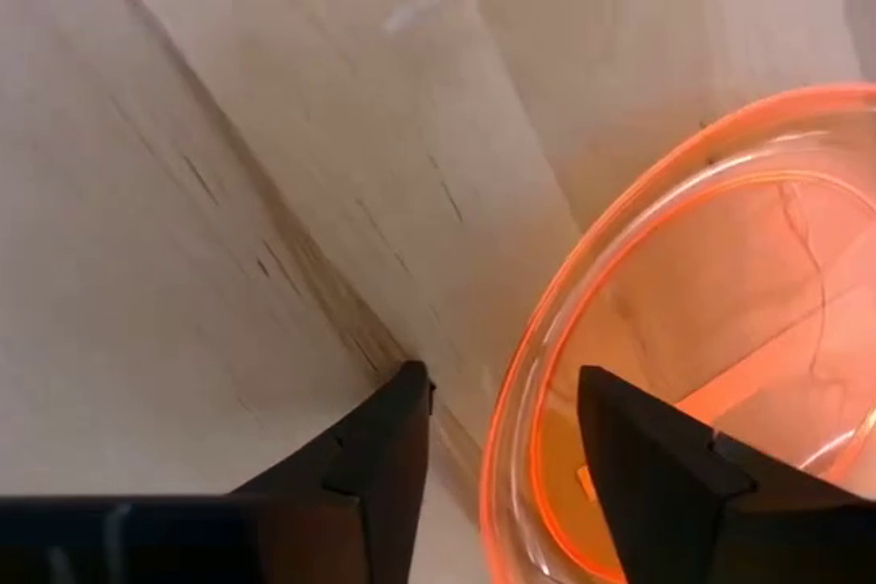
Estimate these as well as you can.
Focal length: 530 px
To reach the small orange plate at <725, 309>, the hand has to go right.
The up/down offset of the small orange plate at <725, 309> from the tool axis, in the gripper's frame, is 0.6 centimetres up.
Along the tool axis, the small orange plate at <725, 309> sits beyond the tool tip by 2.7 centimetres.
